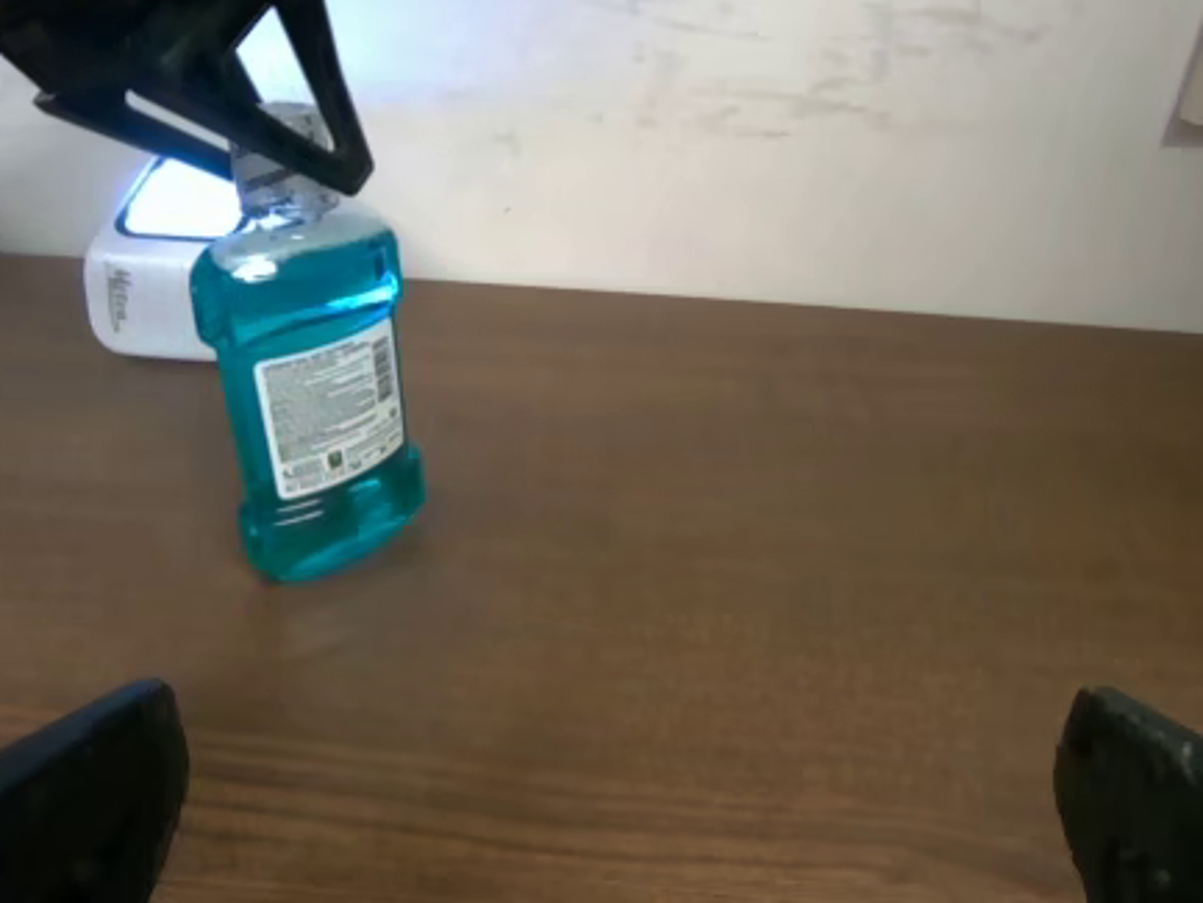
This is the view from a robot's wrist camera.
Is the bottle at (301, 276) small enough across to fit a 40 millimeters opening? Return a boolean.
false
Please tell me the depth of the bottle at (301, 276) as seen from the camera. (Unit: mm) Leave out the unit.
303
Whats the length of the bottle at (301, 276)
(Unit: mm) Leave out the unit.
144
